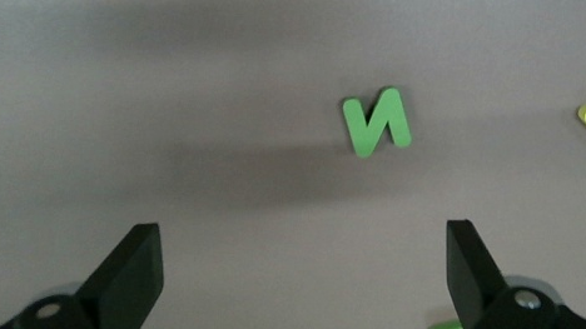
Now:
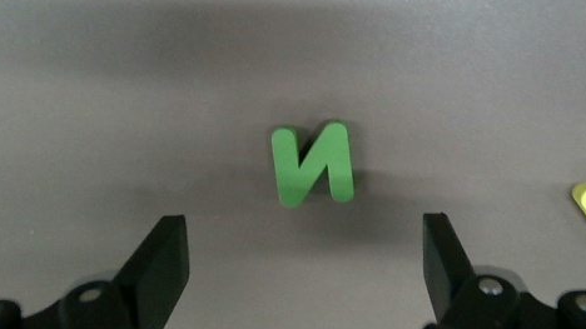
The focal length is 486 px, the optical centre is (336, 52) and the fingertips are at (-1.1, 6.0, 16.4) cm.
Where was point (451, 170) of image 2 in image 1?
[482, 111]
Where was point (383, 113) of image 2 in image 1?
[424, 75]
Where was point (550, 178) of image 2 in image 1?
[559, 104]
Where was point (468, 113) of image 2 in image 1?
[489, 65]
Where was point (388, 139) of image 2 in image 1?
[432, 94]
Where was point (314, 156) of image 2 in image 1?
[377, 116]
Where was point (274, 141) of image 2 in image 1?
[345, 110]
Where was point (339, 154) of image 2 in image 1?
[396, 112]
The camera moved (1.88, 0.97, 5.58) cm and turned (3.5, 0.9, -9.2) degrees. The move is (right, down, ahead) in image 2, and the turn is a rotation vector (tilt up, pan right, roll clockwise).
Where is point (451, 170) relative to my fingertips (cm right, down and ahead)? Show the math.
Match in image 1: (482, 111)
Lens distortion: small
With the camera's turn undone = (482, 111) rotated by (-3.5, -0.9, 9.2) degrees = (462, 163)
Shift in x = 462 − 451 = 11 px
Pixels from centre = 462 − 336 = 126 px
Depth = (focal length × move right − pixels from centre × move ahead) / shift = (486 × 1.88 − 126 × 5.58) / 11 = (913.68 − 703.08) / 11 = 210.6 / 11 = 19.1 cm
Right of the camera = (x − centre x) × depth / focal length = (451 − 336) × 19.1 / 486 = 4.5 cm
Down from the camera = (y − centre y) × depth / focal length = (170 − 52) × 19.1 / 486 = 4.6 cm
From the fingertips = (right, down, depth) − fingertips = (4.5, 4.6, 19.1) − (-1.1, 6.0, 16.4) = (5.6, -1.4, 2.7) cm
Between the fingers? no
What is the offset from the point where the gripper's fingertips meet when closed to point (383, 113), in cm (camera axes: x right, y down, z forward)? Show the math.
Match in image 1: (424, 75)
Lens distortion: small
With the camera's turn undone = (424, 75) rotated by (-3.5, -0.9, 9.2) degrees = (409, 118)
Shift in x = 409 − 383 = 26 px
Pixels from centre = 409 − 336 = 73 px
Depth = (focal length × move right − pixels from centre × move ahead) / shift = (486 × 1.88 − 73 × 5.58) / 26 = (913.68 − 407.34) / 26 = 506.34 / 26 = 19.5 cm
Right of the camera = (x − centre x) × depth / focal length = (383 − 336) × 19.5 / 486 = 1.9 cm
Down from the camera = (y − centre y) × depth / focal length = (113 − 52) × 19.5 / 486 = 2.4 cm
From the fingertips = (right, down, depth) − fingertips = (1.9, 2.4, 19.5) − (-1.1, 6.0, 16.4) = (3.0, -3.6, 3.1) cm
Between the fingers? no
